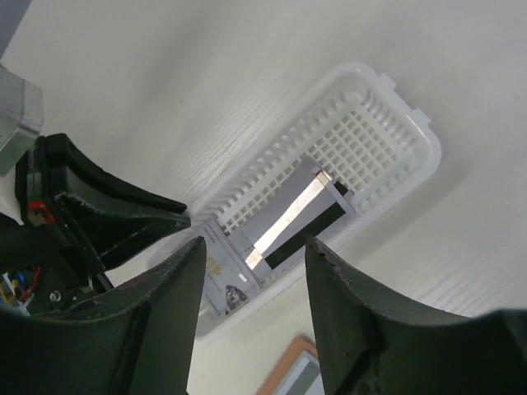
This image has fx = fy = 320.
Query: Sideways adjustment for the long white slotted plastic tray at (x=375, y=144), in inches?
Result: 3.9 inches right
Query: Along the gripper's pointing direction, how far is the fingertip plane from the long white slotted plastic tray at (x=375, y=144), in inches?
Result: 5.1 inches
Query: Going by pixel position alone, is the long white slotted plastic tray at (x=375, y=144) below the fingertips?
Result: no
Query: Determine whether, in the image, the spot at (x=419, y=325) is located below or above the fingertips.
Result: below
